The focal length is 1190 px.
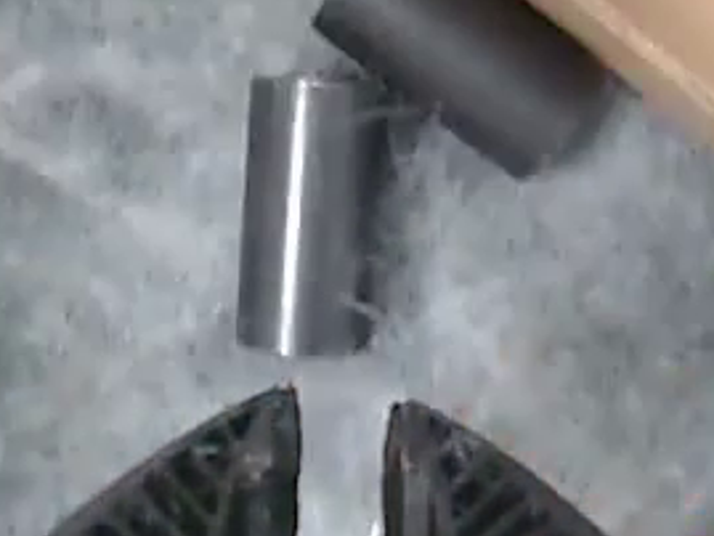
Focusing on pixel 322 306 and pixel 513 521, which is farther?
pixel 322 306

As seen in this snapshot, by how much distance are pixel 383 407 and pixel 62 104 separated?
2.35 inches

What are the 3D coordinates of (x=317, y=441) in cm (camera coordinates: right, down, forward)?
(-0.6, 2.4, 16.7)

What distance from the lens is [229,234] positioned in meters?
0.16

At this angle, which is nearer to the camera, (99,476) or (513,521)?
(513,521)

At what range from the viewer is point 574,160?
16.2 cm

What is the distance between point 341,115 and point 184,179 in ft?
0.08

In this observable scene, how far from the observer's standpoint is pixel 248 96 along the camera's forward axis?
0.16 meters

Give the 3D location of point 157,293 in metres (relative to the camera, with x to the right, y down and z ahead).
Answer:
(-0.027, 0.003, 0.164)

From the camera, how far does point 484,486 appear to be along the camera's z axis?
0.12m

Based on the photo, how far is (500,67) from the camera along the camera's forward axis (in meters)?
0.15

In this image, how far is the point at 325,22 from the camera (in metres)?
0.15

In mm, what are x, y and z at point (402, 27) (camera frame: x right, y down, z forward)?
(6, -30, 150)

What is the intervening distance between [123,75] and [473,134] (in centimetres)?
4.7

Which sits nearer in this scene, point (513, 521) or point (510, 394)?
point (513, 521)

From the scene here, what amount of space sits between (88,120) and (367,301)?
0.04 meters

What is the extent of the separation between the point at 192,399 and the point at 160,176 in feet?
0.10

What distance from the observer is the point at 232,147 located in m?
0.16

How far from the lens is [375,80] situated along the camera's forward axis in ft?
0.52

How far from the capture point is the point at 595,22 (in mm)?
133

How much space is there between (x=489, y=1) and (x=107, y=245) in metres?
0.06
